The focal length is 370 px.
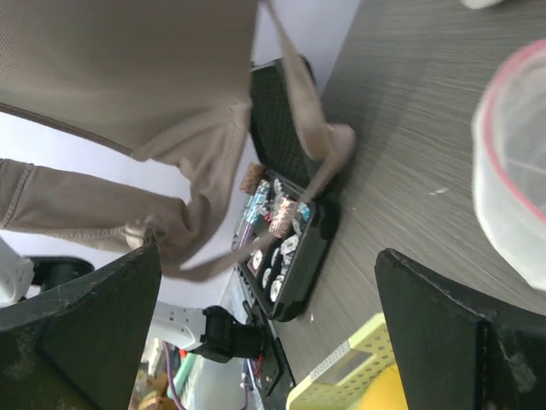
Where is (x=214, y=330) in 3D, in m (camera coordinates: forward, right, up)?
(0.653, -0.104, -0.222)

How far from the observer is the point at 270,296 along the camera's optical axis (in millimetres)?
636

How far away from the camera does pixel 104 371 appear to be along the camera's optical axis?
0.10m

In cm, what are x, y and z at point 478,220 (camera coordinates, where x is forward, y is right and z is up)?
(36.1, 20.3, -1.6)

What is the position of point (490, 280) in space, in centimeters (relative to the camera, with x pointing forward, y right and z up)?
(33.4, 19.9, -6.9)

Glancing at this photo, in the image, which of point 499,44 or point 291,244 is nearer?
point 499,44

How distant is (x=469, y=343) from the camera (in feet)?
0.26

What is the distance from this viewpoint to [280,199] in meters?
0.69

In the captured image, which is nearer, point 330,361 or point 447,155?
point 330,361

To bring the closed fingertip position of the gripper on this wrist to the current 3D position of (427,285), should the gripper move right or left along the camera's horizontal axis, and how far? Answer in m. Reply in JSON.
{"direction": "right", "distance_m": 0.045}

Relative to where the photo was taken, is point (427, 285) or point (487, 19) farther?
point (487, 19)

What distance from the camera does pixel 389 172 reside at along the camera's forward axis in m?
0.51

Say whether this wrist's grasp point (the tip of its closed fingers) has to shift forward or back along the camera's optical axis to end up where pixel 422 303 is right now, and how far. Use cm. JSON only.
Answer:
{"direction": "back", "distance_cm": 4.7}

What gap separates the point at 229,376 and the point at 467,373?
861 millimetres

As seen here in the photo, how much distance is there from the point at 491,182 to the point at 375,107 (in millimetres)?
303

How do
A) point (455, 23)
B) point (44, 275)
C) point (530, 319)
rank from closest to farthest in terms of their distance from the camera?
point (530, 319), point (455, 23), point (44, 275)

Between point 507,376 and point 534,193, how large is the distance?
316mm

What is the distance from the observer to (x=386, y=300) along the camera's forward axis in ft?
0.44

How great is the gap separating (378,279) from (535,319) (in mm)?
72

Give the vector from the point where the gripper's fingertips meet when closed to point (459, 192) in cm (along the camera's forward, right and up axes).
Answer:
(24.2, 20.1, 3.3)

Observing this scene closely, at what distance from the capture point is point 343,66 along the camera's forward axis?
722 mm

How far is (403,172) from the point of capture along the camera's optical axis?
1.575 ft

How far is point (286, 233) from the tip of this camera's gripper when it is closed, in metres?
0.49

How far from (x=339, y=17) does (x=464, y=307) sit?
33.32 inches

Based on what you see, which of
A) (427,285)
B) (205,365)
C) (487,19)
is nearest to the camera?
(427,285)

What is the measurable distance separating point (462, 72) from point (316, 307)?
391mm

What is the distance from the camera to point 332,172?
0.59 meters
